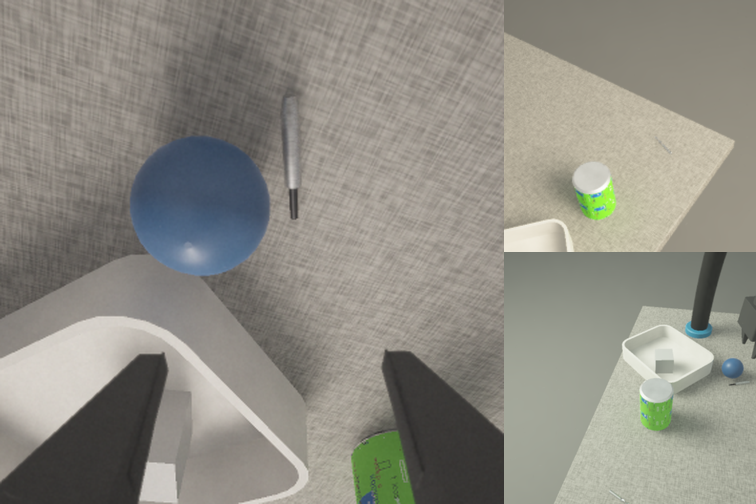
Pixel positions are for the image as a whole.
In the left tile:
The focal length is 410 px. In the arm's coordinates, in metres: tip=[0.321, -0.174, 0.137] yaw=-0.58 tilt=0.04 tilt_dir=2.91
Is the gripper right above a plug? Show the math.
Plug: pixel (291, 149)
Spot straight below the gripper: (282, 165)
Offset right in the image ≈ 0.004 m
Offset up in the image ≈ 0.010 m
Image right, in the arm's axes = (cos(yaw), sin(yaw)) = (cos(-0.58), sin(-0.58)) = (0.836, -0.548)
Image up, in the arm's axes = (-sin(yaw), cos(yaw)) = (0.548, 0.836)
Move = offset right * image right + offset up * image up = 0.004 * (0.836, -0.548) + 0.010 * (0.548, 0.836) = (0.009, 0.006) m
New position = tip + move = (0.321, -0.174) + (0.009, 0.006) = (0.330, -0.168) m
Length of the move = sqrt(0.009^2 + 0.006^2) = 0.011 m
Lined up (within 0.02 m)? 0.011 < 0.02, so yes
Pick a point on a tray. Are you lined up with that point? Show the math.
Tray: pixel (79, 366)
Spot straight below the gripper: (282, 165)
Offset right in the image ≈ -0.133 m
Offset up in the image ≈ -0.141 m
Image right, in the arm's axes = (cos(yaw), sin(yaw)) = (cos(-0.58), sin(-0.58)) = (0.836, -0.548)
Image up, in the arm's axes = (-sin(yaw), cos(yaw)) = (0.548, 0.836)
Move = offset right * image right + offset up * image up = -0.133 * (0.836, -0.548) + (-0.141) * (0.548, 0.836) = (-0.188, -0.045) m
New position = tip + move = (0.321, -0.174) + (-0.188, -0.045) = (0.133, -0.219) m
Length of the move = sqrt((-0.188)^2 + (-0.045)^2) = 0.193 m
Lined up (within 0.02 m)? 0.193 >= 0.02, so no
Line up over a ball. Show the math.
Ball: pixel (200, 205)
Spot straight below the gripper: (282, 165)
Offset right in the image ≈ -0.027 m
Offset up in the image ≈ 0.007 m (as if seen from straight overhead; perspective puts the point's pixel below the landing spot)
Image right, in the arm's axes = (cos(yaw), sin(yaw)) = (cos(-0.58), sin(-0.58)) = (0.836, -0.548)
Image up, in the arm's axes = (-sin(yaw), cos(yaw)) = (0.548, 0.836)
Move = offset right * image right + offset up * image up = -0.027 * (0.836, -0.548) + 0.007 * (0.548, 0.836) = (-0.019, 0.021) m
New position = tip + move = (0.321, -0.174) + (-0.019, 0.021) = (0.302, -0.153) m
Length of the move = sqrt((-0.019)^2 + 0.021^2) = 0.028 m
Lined up already (within 0.02 m)? 0.028 >= 0.02, so no
